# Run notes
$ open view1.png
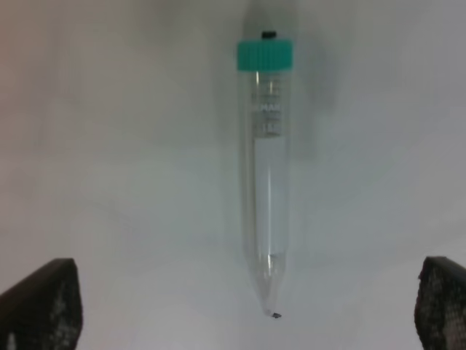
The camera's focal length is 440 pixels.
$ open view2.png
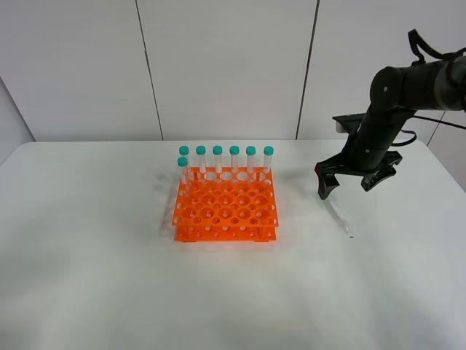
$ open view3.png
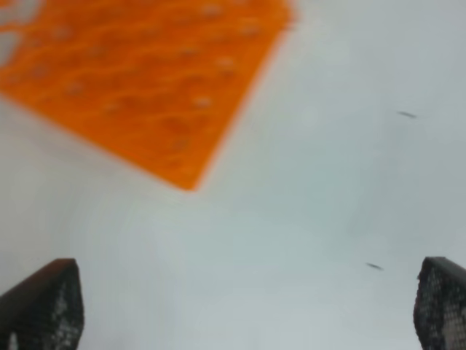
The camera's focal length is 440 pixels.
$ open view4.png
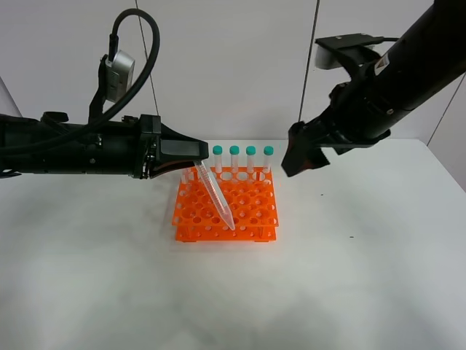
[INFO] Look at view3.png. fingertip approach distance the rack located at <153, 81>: 24.6 cm
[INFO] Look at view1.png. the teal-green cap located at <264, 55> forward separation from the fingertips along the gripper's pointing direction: 7.6 cm
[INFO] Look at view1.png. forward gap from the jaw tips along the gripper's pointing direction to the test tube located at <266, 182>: 8.2 cm
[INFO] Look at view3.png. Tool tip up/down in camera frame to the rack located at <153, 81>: up
